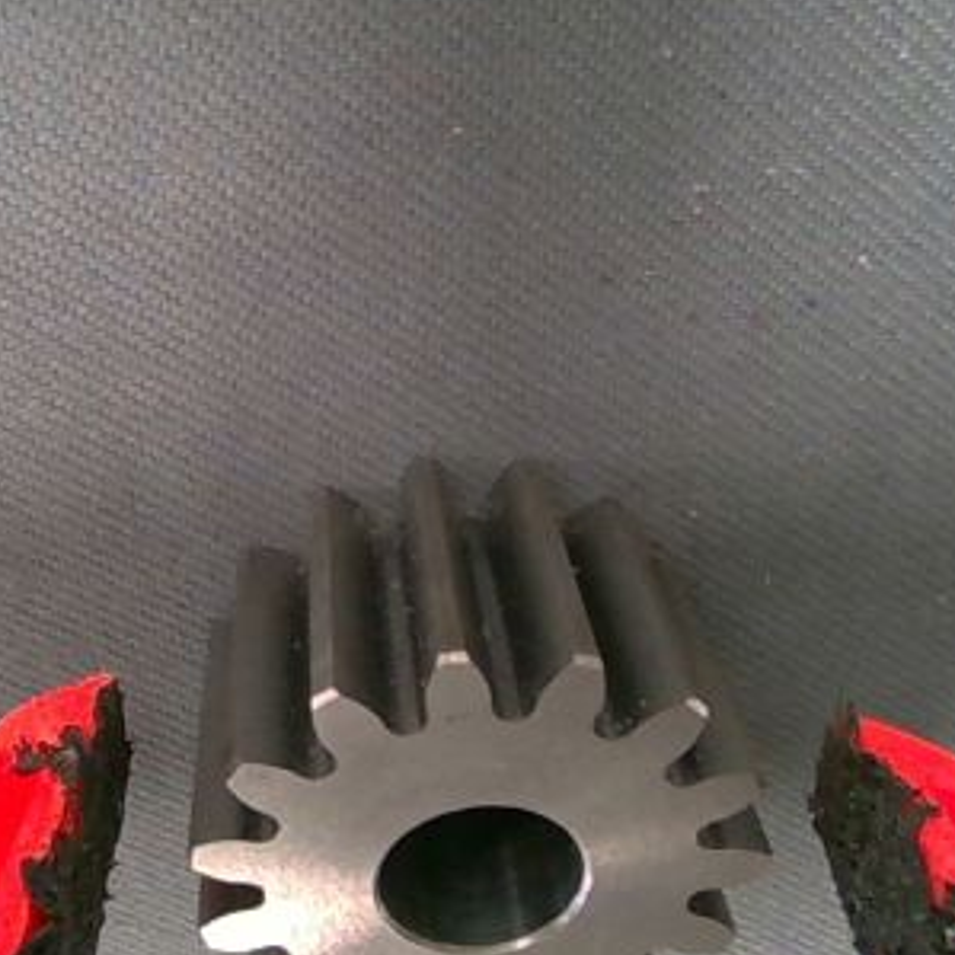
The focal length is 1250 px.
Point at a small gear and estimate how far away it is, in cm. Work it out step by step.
Pixel: (477, 790)
Edge pixels: (196, 790), (735, 725)
Apparent span = √((735 − 196)² + (790 − 725)²) = 543 px
Real span ≈ 3.8 cm
Distance from the camera = focal length × real span / apparent span = 1250 × 3.8 / 543 = 8.7 cm
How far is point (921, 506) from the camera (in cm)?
10.7
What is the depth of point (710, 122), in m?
0.090
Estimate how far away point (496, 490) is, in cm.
10.2
